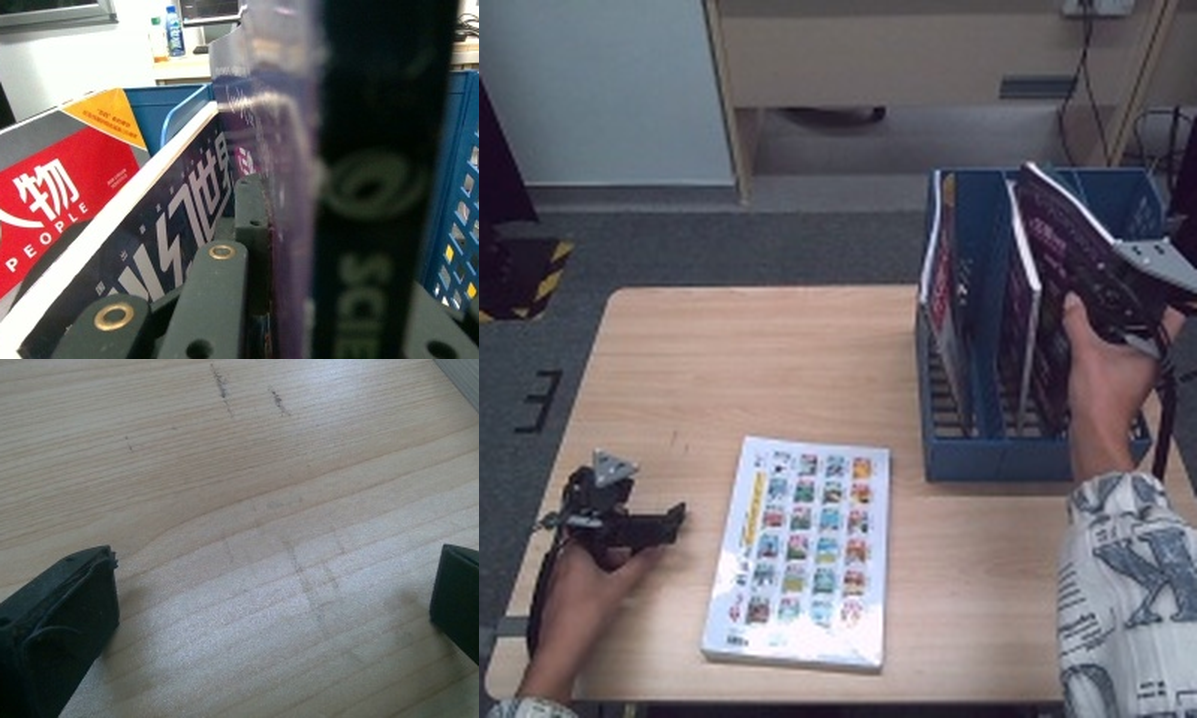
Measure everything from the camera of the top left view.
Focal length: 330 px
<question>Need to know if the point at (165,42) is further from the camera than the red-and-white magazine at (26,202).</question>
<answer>Yes</answer>
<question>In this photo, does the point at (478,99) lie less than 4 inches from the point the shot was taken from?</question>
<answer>No</answer>
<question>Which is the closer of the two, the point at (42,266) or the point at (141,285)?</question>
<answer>The point at (141,285)</answer>
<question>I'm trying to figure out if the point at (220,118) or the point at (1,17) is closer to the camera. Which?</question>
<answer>The point at (220,118)</answer>
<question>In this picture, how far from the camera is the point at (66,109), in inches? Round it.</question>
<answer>8 inches</answer>
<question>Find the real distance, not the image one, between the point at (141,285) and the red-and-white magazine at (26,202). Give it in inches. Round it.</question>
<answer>4 inches</answer>
